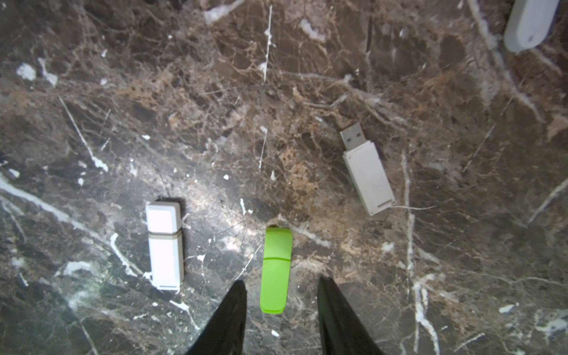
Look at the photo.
Please, the length of the capped drive at (164,246)? Report lengths in cm. Tell me briefly.
Probably 5.9 cm.
So how far away from us is the capped drive at (164,246) in this picture? Report lengths in cm. Tell me briefly.
Around 12.6 cm.
How far do you reckon the green drive at (276,270) is from the capped drive at (164,246)? Report lengths in cm. Tell me briefly.
They're about 7.3 cm apart.
How wide is the open drive at (367,174) where the fingers would close on it? Report lengths in cm. Tell me briefly.
Something like 2.0 cm.
How long is the open drive at (367,174), measured along its longest visible side? Report lengths in cm. Tell me briefly.
Estimated 5.3 cm.
How far off is the open drive at (367,174) from whoever took this picture? Report lengths in cm. Tell me briefly.
12.0 cm or so.
